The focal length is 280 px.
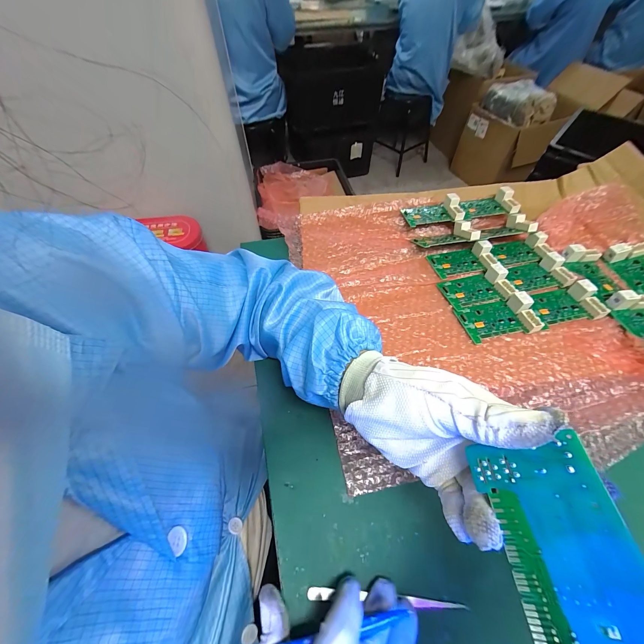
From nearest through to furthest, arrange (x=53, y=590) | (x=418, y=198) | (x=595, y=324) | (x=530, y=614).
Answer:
(x=530, y=614), (x=53, y=590), (x=595, y=324), (x=418, y=198)

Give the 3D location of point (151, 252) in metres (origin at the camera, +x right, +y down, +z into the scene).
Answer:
(-0.146, -0.060, 0.239)

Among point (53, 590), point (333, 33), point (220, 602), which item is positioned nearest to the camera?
point (53, 590)

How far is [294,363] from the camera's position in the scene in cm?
26.6

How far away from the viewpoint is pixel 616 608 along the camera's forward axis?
0.12m

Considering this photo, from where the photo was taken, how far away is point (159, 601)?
0.658 feet

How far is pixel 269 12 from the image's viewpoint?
145.9 cm

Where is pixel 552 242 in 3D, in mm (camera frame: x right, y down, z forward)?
(381, -132, 460)

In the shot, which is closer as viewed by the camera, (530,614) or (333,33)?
(530,614)

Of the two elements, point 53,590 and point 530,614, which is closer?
point 530,614

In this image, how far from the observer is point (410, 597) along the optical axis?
242 mm

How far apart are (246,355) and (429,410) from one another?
0.26 metres

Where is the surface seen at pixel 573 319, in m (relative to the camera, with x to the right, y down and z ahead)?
(0.346, -0.003, 0.383)

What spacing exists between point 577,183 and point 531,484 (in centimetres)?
63.7

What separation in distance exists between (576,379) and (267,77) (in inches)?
78.64

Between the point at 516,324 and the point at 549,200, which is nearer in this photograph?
the point at 516,324

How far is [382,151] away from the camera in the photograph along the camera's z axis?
226.6cm

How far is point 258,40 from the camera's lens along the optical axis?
4.814 ft

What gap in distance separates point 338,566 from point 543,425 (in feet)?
0.74

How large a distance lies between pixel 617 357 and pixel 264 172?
5.274 ft

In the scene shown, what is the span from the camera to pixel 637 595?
117 mm

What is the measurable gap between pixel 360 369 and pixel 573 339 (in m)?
0.33

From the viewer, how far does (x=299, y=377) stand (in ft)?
0.88
